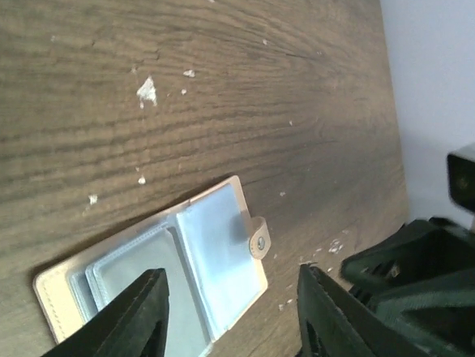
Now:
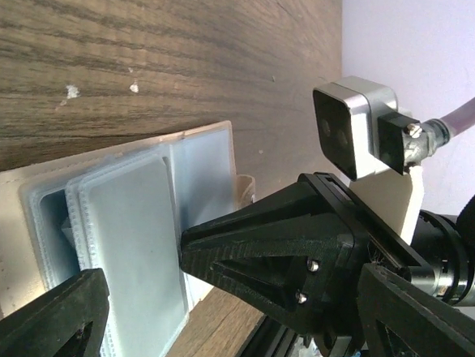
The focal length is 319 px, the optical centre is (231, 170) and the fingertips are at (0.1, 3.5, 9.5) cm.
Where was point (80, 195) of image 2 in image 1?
[97, 273]
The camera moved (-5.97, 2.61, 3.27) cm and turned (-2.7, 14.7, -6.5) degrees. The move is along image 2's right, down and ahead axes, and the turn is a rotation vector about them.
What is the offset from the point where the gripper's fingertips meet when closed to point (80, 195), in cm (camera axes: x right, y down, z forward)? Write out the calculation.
Same point in image 1: (97, 273)
Lens distortion: small
Without the rotation = (97, 273) rotated by (2.7, -14.7, 6.5) degrees = (-23, 249)
Disparity in x = -23 - 80 = -103 px
Pixels from centre = -23 - 231 = -254 px
Depth = (focal length × move right - pixels from centre × move ahead) / disparity = (319 × (-5.97) - (-254) × 3.27) / (-103) = (-1904.43 - (-830.58)) / (-103) = -1073.85 / (-103) = 10.4 cm
Right of the camera = (x - centre x) × depth / focal length = (80 - 231) × 10.4 / 319 = -4.9 cm
Down from the camera = (y - centre y) × depth / focal length = (195 - 170) × 10.4 / 319 = 0.8 cm
From the fingertips = (right, down, depth) - fingertips = (-4.9, 0.8, 10.4) - (0.1, 3.5, 9.5) = (-5.0, -2.7, 0.9) cm
If I closed now, would that point be between the fingertips? no
